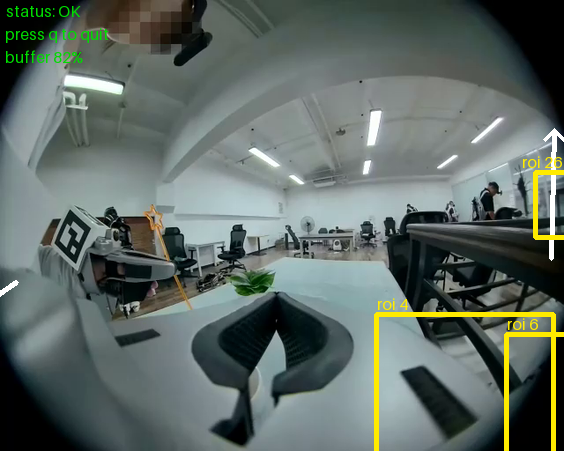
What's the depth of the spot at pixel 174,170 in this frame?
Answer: The distance from the camera to the spot at pixel 174,170 is 1.84 m.
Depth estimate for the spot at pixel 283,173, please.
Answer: The distance from the camera to the spot at pixel 283,173 is 5.24 m.
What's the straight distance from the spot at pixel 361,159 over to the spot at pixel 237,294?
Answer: The distance of the spot at pixel 361,159 from the spot at pixel 237,294 is about 6.26 m.
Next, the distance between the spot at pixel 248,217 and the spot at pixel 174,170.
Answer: The actual distance between the spot at pixel 248,217 and the spot at pixel 174,170 is close to 2.90 m.
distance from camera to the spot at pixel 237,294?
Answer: The estimated depth of the spot at pixel 237,294 from the camera is 0.53 m.
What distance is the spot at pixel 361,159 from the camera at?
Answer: In this image, the depth of the spot at pixel 361,159 is roughly 4.67 m.
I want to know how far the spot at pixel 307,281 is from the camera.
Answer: The camera sees the spot at pixel 307,281 at a depth of 0.64 m.
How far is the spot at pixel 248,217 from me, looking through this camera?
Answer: The spot at pixel 248,217 appears at a camera distance of 4.57 m.
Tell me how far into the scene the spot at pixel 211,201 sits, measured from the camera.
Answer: The estimated depth of the spot at pixel 211,201 from the camera is 3.31 m.
